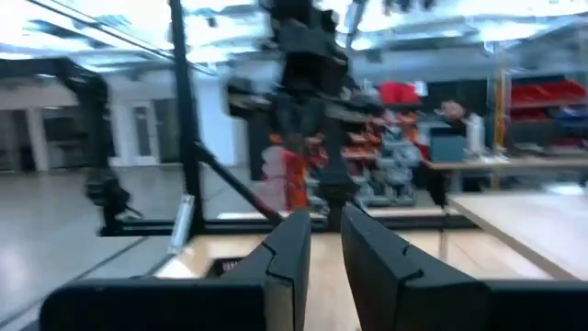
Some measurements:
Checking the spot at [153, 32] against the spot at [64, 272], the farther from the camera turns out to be the spot at [153, 32].
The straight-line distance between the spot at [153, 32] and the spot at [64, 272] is 3.43 m.
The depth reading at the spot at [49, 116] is 4.64 m.
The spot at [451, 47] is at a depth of 4.37 m.
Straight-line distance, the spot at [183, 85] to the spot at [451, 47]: 4.75 m.
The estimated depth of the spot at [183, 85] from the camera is 0.72 m.
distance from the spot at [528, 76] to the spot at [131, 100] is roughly 6.10 m
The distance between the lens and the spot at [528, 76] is 4.18 m.
